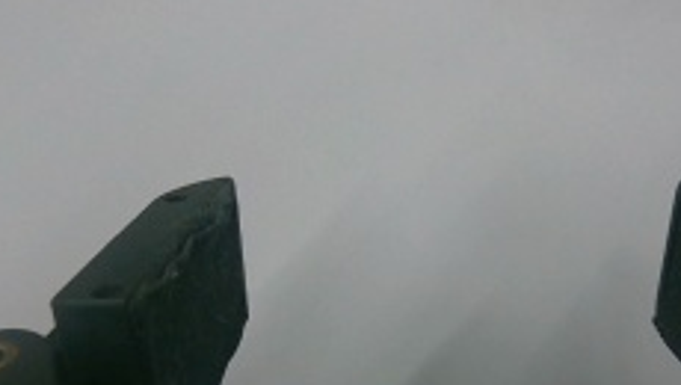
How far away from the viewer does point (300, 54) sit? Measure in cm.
Approximately 19.6 centimeters.

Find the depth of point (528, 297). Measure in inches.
Approximately 5.0 inches.

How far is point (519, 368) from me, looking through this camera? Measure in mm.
Point (519, 368) sits about 118 millimeters away.

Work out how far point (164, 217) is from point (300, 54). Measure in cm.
11.1 centimeters

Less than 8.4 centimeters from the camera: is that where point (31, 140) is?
no

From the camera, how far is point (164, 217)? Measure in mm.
That's 95 millimeters.

